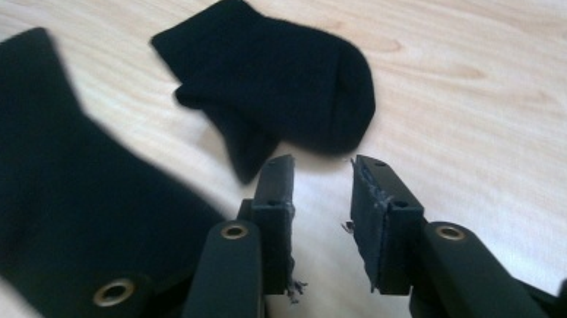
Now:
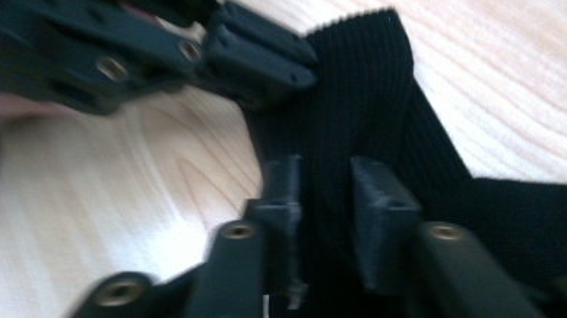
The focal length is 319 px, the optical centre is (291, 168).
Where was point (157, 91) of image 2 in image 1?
out of view
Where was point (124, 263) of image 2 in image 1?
out of view
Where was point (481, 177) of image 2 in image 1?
[106, 128]
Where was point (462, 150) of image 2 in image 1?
[100, 116]
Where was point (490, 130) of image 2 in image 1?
[119, 101]
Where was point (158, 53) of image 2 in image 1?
out of view
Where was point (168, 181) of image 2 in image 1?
out of view
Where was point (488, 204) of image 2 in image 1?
[99, 141]
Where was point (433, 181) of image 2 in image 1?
[72, 137]
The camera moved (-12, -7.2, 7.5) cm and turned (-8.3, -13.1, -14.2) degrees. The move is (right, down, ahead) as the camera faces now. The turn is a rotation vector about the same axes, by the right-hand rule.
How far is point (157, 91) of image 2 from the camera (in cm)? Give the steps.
Same point in image 1: out of view, so can't triangulate
Depth by eye ≈ 9.5 cm
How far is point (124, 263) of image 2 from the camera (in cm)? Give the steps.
Same point in image 1: out of view, so can't triangulate
Depth by eye ≈ 12.8 cm
